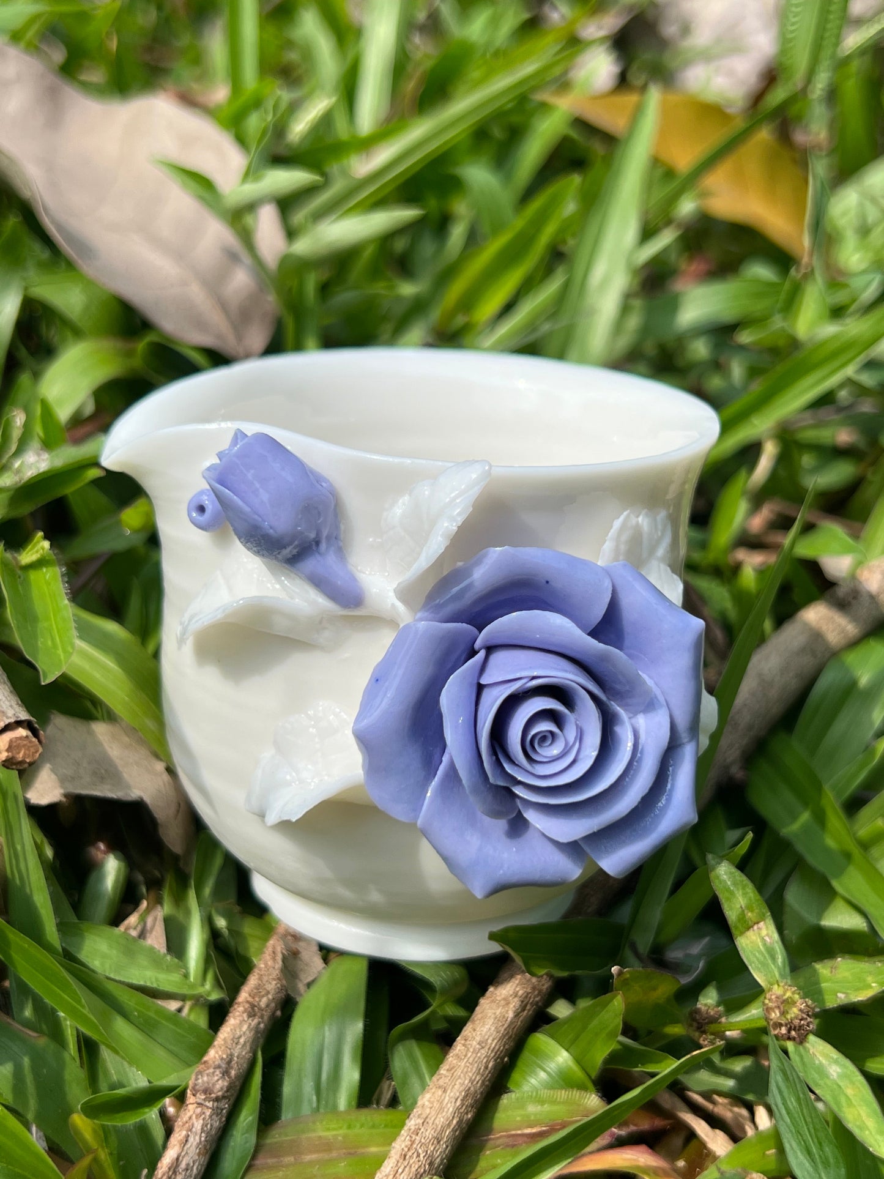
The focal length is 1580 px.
the cup foot base located at <395, 932> depth (from camera):
238 millimetres
camera-to-white porcelain teacup located at <400, 546> distance:
207 millimetres
depth margin the spot at pixel <598, 341> over the spot at pixel <489, 737>:
121 millimetres
shallower of the spot at pixel <776, 769> and the purple ceramic rose located at <538, 718>:
the purple ceramic rose located at <538, 718>
the spot at pixel <252, 577> depth from viewpoint:
214 millimetres
Euclidean the white porcelain teacup located at <400, 546>–the cup foot base located at <395, 932>:
65 millimetres
